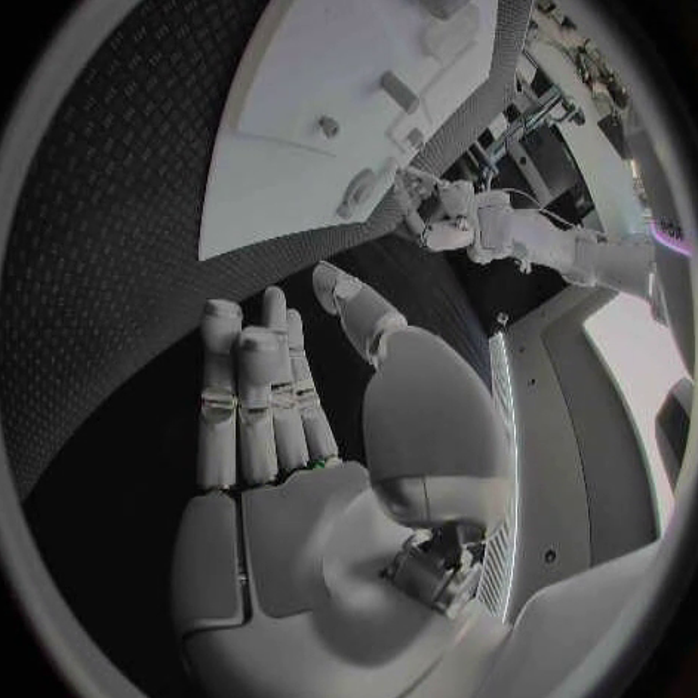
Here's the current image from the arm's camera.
Could you tell me how far apart the spot at (231,223) and the spot at (306,169) really are? Answer in mm.

About 87 mm, straight-line.

Let me know how far beyond the spot at (306,169) the spot at (263,266) sits along the viewing direction. Answer in mm.

The spot at (263,266) sits 96 mm further back.

Guess how far the spot at (231,223) is from the lens. Answer in mm.

It's 155 mm away.

Would you say the spot at (243,292) lies more than 100 mm from where the camera is?

yes

From where this photo was taken, how far away is the spot at (500,295)? Answer in mm.

I'd say 2156 mm.

Which of the two, the spot at (188,316) or the spot at (381,214), is further from the camera?

Probably the spot at (381,214).

Could you tell me how far apart the spot at (500,295) and the spot at (188,316) really are? Answer in mm.

Roughly 2993 mm in a straight line.

